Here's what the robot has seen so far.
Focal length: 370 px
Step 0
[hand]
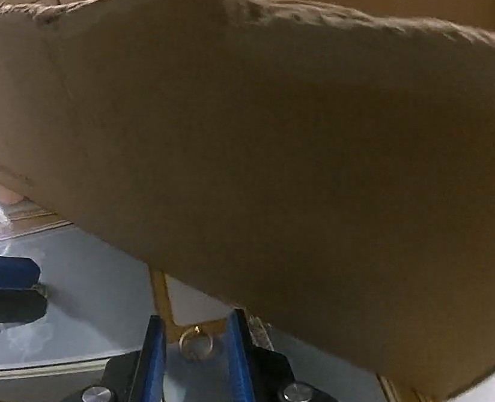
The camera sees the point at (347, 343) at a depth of 0.11 meters.
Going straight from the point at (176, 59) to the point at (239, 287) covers 0.08 meters.
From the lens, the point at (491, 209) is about 0.05 meters away.
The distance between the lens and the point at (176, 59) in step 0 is 0.07 meters.
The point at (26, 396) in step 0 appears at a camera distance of 0.10 meters.
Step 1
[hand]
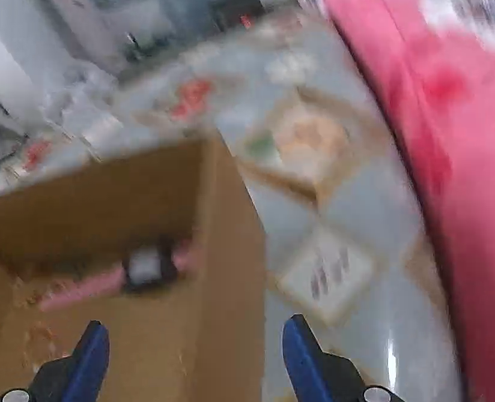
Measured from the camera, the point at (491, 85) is 0.27 meters away.
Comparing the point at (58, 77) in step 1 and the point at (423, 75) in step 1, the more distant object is the point at (58, 77) in step 1.
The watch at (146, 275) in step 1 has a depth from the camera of 0.28 meters.
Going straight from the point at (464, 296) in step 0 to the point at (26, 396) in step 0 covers 0.14 meters.
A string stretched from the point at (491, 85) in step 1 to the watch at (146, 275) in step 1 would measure 0.35 meters.
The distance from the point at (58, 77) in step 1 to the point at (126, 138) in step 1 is 1.61 meters.
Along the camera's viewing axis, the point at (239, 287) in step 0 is 0.12 meters out.
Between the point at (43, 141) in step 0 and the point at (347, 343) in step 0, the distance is 0.12 meters.
